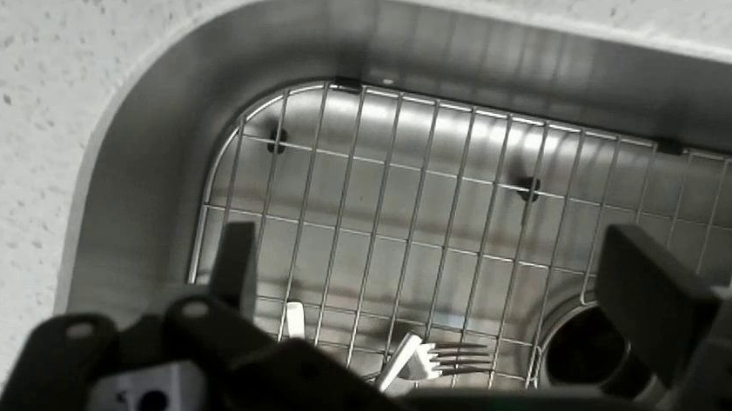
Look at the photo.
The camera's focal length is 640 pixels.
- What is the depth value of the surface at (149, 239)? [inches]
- 15 inches
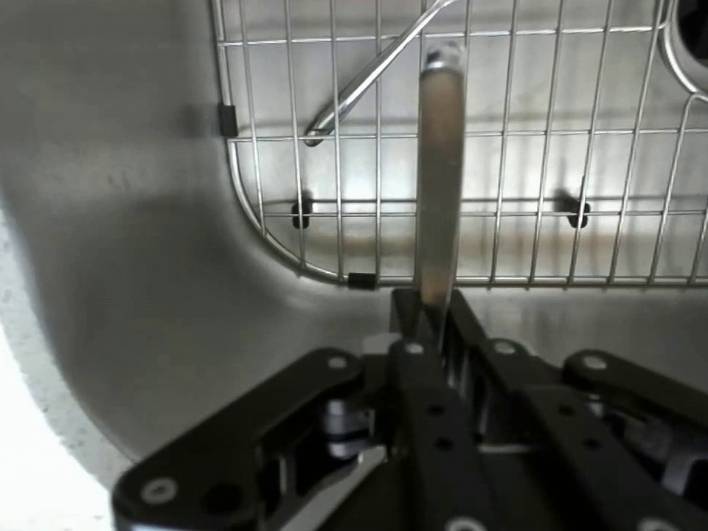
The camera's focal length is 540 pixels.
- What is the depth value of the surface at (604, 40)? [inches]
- 13 inches
